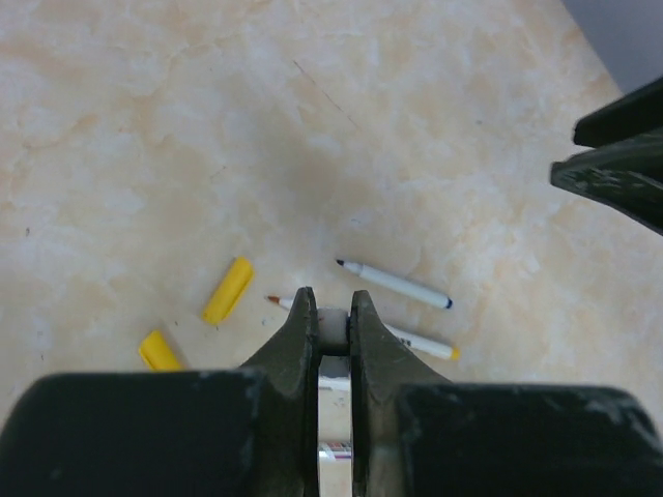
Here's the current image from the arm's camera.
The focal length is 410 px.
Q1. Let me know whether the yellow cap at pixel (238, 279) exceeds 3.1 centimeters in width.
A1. no

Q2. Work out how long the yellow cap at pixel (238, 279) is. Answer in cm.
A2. 4.1 centimeters

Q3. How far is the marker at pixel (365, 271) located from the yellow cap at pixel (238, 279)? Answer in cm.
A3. 8.1 centimeters

